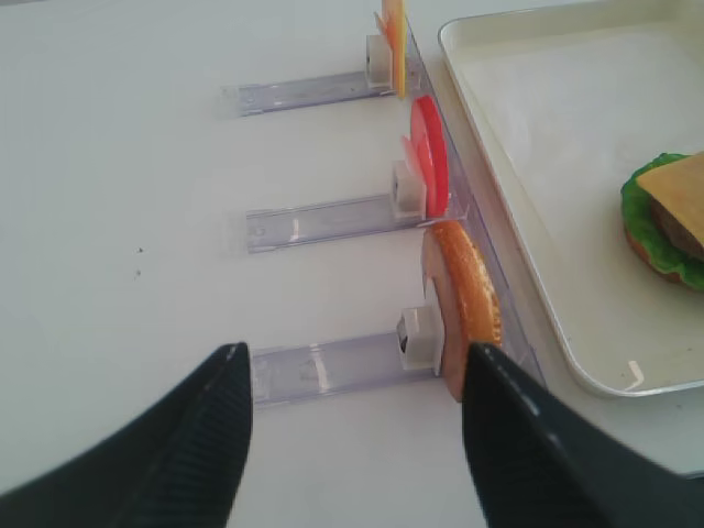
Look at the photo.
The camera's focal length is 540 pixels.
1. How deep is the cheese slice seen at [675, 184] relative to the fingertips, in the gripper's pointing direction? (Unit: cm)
22.2
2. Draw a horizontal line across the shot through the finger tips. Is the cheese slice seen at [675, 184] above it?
yes
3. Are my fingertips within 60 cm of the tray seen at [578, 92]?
yes
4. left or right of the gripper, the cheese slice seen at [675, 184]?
right
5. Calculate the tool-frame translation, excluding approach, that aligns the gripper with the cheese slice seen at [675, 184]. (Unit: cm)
right: 20.1; down: 2.0
